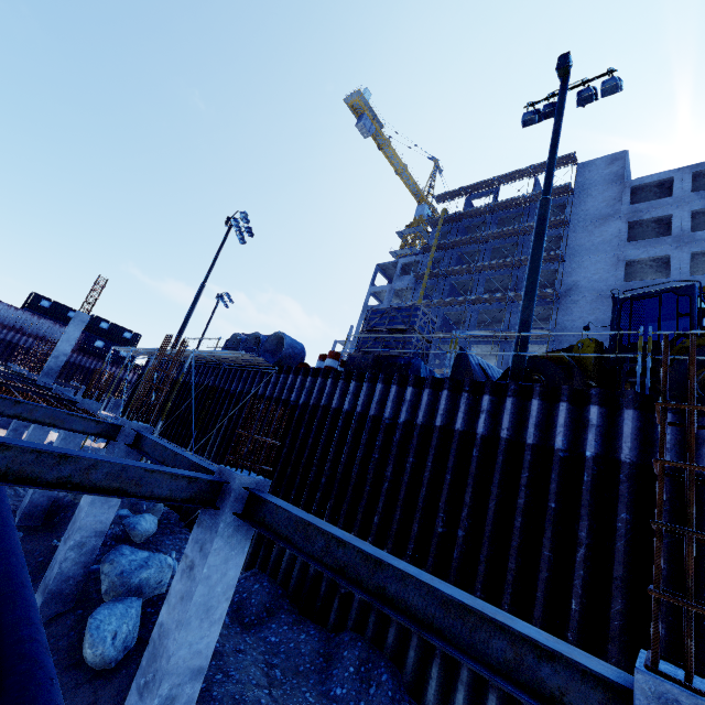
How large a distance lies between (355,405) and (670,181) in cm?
3882

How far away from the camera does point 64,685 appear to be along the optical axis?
5.87m

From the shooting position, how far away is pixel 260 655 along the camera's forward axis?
7027 millimetres

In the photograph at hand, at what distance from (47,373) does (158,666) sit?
20.0 m

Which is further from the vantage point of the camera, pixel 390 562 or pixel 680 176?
pixel 680 176

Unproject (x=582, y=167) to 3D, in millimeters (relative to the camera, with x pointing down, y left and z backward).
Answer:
(-18909, -23538, -36125)

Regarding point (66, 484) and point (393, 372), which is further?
point (393, 372)

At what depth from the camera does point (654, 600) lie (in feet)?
7.03

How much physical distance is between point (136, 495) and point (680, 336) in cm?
1200

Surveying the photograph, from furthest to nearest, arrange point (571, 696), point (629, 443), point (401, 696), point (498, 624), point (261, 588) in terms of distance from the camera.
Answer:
point (261, 588), point (401, 696), point (629, 443), point (498, 624), point (571, 696)

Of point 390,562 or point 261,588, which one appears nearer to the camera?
point 390,562

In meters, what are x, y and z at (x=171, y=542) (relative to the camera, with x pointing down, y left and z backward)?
(6.19, 5.90, -11.48)

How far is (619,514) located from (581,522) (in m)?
0.58

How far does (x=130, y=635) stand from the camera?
661 centimetres

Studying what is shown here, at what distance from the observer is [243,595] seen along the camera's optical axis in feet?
28.7

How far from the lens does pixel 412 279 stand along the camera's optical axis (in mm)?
44719

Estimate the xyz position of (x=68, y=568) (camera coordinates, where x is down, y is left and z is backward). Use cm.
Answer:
(466, 611, -759)

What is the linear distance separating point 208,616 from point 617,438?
23.0 ft

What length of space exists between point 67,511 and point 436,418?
1225cm

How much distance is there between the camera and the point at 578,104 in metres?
11.6

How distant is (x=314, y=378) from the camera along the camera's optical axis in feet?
38.9

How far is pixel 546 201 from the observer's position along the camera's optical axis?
9.81m

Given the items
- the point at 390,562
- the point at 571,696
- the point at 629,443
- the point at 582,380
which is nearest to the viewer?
the point at 571,696
